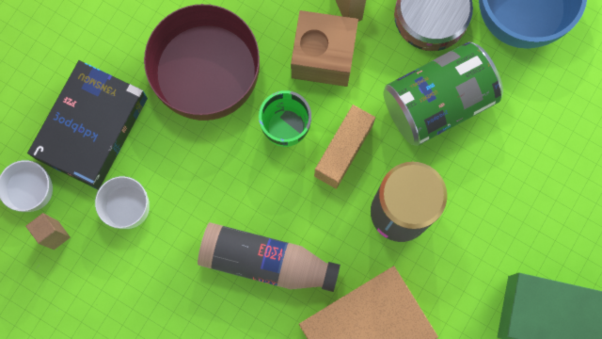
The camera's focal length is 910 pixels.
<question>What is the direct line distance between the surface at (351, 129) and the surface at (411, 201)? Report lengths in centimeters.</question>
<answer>Roughly 13.0 centimeters.</answer>
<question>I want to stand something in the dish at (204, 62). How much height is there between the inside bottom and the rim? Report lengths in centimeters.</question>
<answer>Roughly 4.8 centimeters.</answer>
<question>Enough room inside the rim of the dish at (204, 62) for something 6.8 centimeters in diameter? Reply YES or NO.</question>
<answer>YES.</answer>
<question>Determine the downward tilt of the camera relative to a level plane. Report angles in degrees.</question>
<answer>Roughly 79°.</answer>
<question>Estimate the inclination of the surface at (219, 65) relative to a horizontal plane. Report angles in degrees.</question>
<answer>Roughly 0°.</answer>
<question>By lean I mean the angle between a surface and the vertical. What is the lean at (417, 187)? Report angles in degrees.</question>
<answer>Roughly 90°.</answer>
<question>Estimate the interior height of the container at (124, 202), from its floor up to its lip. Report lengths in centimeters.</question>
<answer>Roughly 3.6 centimeters.</answer>
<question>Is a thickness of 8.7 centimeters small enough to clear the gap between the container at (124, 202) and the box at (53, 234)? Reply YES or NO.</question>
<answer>NO.</answer>
